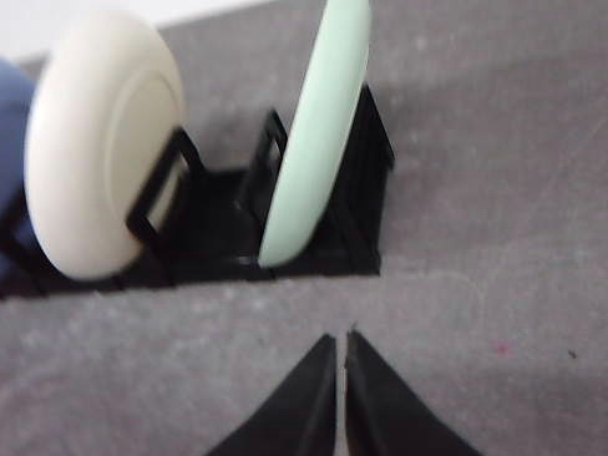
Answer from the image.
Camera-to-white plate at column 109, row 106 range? 35 cm
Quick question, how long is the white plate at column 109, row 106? 17 cm
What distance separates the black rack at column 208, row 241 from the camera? 46 cm
